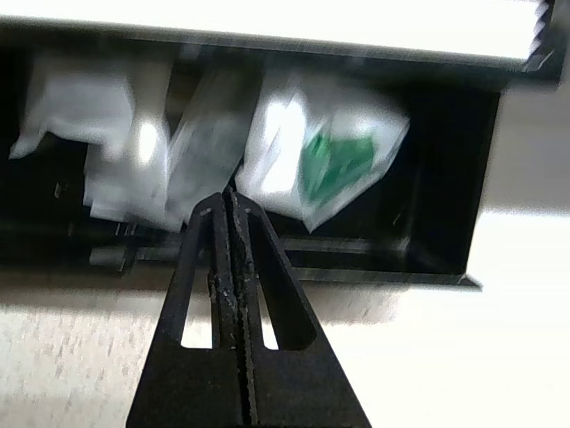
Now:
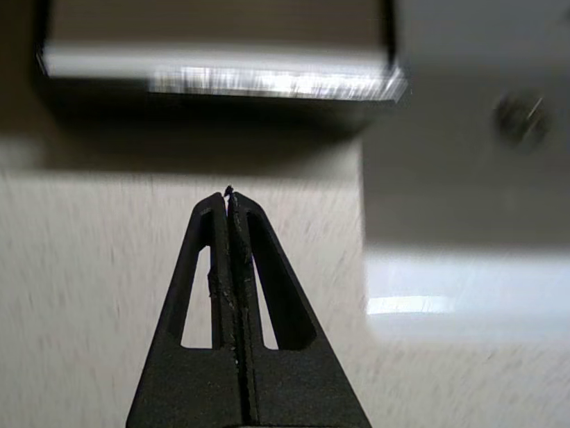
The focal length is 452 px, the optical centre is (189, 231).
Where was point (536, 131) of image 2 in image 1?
out of view
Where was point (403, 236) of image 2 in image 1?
hidden
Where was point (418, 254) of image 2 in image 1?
hidden
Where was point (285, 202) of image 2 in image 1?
hidden
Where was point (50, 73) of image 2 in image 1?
out of view
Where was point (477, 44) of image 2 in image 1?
out of view
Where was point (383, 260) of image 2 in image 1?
hidden
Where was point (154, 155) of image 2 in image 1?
hidden
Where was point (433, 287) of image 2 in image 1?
hidden
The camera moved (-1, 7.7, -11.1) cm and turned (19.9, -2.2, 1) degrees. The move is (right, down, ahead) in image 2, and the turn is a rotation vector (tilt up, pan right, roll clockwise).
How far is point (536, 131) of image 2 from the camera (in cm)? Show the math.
In image 1: out of view, so can't triangulate
Estimated depth ≈ 47.0 cm
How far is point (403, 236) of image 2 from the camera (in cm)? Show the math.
In image 1: hidden, so can't triangulate
Estimated depth ≈ 43.6 cm
